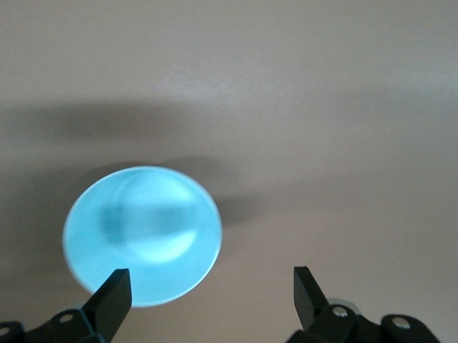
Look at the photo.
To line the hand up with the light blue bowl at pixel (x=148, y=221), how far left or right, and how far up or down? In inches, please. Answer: Left: 2.6 inches and up: 0.1 inches.
